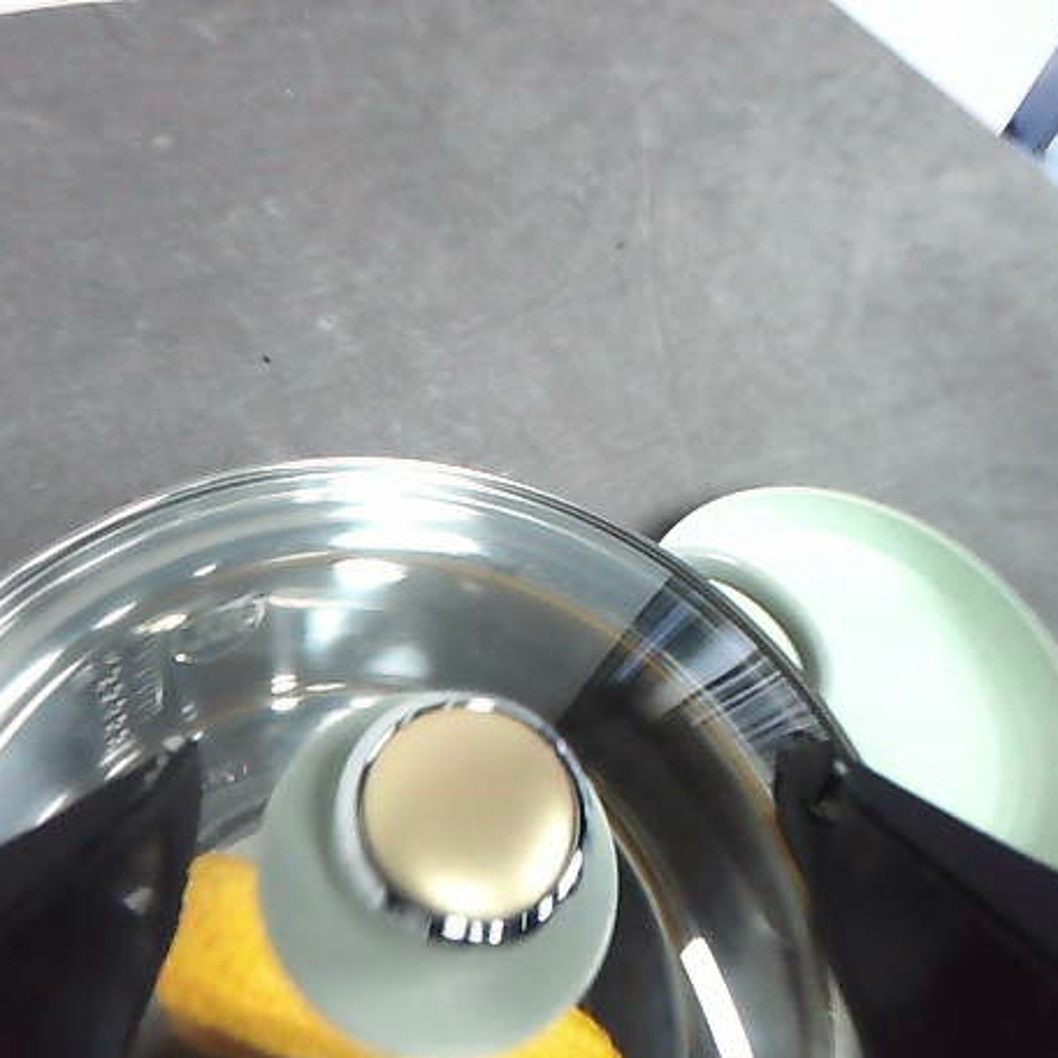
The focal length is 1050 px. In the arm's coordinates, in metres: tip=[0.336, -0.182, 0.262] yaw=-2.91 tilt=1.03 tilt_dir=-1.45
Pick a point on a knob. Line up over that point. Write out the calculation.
Knob: at (462, 871)
Going straight down, the gripper lands at: (413, 1007)
Gap right in the picture ~ 0.005 m
Gap up in the picture ~ 0.015 m
Picture right, in the arm's axes = (cos(yaw), sin(yaw)) = (cos(-2.91), sin(-2.91)) = (-0.973, -0.230)
Picture up, in the arm's axes = (-sin(yaw), cos(yaw)) = (0.230, -0.973)
Move = gap right * picture right + gap up * picture up = 0.005 * (-0.973, -0.230) + 0.015 * (0.230, -0.973) = (-0.001, -0.016) m
New position = tip + move = (0.336, -0.182) + (-0.001, -0.016) = (0.335, -0.198) m
Length of the move = sqrt((-0.001)**2 + (-0.016)**2) = 0.016 m
Lined up before moving (within 0.02 m)? 0.016 < 0.02, so yes
